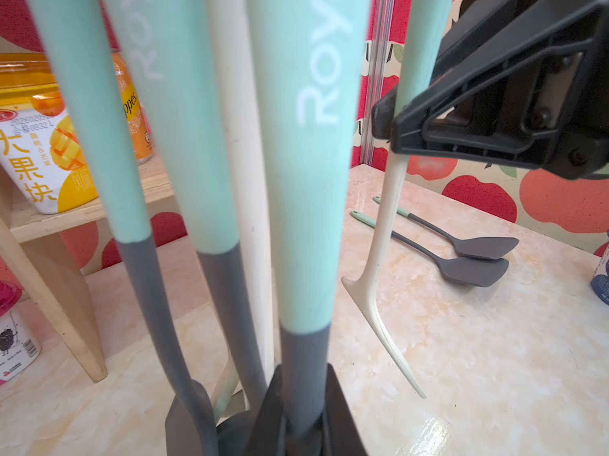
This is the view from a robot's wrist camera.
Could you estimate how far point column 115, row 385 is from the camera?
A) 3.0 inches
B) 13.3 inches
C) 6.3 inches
B
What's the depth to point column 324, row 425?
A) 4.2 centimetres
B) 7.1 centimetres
B
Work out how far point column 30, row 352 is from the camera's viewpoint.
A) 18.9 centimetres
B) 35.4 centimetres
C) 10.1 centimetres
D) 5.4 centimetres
B
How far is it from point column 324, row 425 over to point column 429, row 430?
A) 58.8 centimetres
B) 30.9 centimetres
B
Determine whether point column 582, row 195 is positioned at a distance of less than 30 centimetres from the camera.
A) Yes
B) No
B
